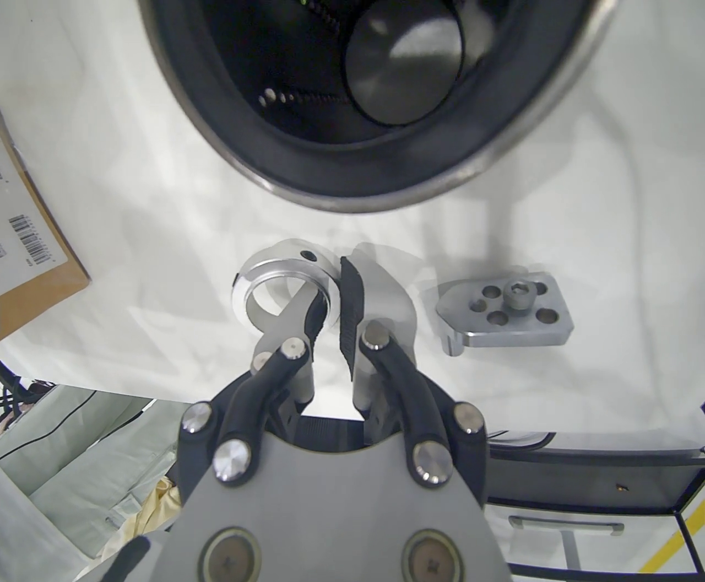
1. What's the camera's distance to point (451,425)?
6.7 cm.
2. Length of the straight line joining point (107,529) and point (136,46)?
92.0 cm.
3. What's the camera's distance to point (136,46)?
9.5 cm.
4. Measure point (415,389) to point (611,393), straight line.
11.8 cm.
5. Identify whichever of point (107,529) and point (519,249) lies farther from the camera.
Point (107,529).
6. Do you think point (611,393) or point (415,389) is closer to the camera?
Point (415,389).
